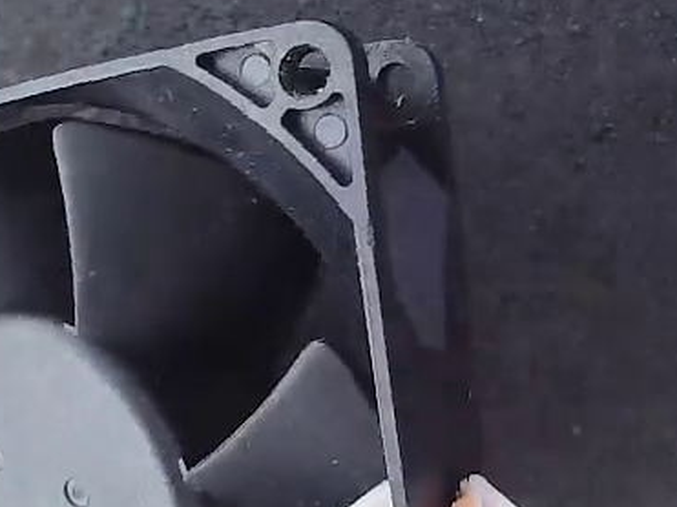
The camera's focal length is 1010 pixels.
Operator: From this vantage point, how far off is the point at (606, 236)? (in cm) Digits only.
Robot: 16.5
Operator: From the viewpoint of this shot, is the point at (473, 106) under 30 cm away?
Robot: Yes
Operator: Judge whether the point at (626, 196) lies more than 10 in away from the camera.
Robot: No
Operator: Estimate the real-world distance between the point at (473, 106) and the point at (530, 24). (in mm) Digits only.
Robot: 17
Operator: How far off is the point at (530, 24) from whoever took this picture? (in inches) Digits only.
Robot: 6.3
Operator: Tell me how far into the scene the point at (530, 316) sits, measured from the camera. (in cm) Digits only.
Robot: 16.9
